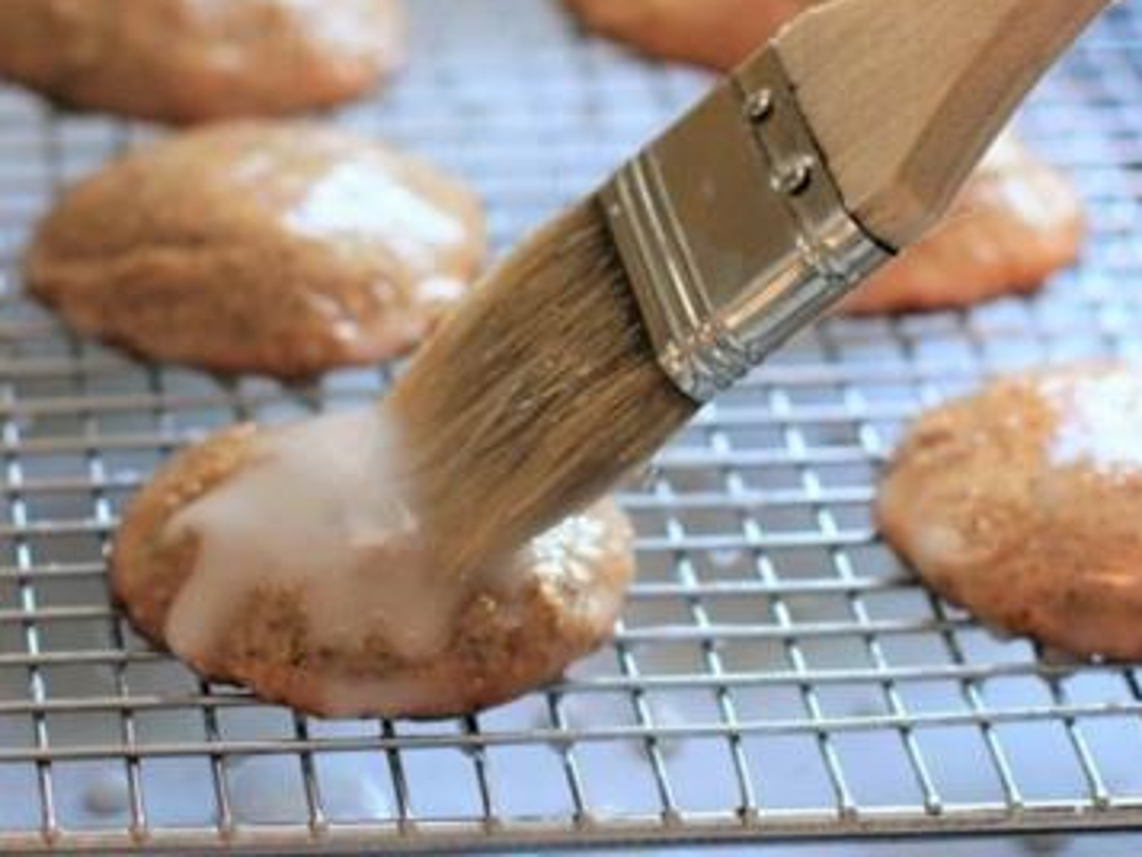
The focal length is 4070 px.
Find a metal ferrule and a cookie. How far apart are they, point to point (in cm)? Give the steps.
Metal ferrule: pixel (734, 231), depth ≈ 46.0 cm
Cookie: pixel (353, 580), depth ≈ 49.3 cm
Offset in the image plane ≈ 6.1 cm
Depth offset = 49.3 - 46.0 = 3.3 cm
Distance = √(offset in the image plane² + depth offset²) = √(6.1² + 3.3²) = 6.9 cm
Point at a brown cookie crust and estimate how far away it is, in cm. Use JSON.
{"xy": [1137, 513], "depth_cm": 51.1}
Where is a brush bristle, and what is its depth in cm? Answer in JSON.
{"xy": [532, 394], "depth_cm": 47.7}
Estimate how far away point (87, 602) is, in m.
0.507
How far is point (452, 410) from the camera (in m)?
0.490
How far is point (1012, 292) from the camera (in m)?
0.576
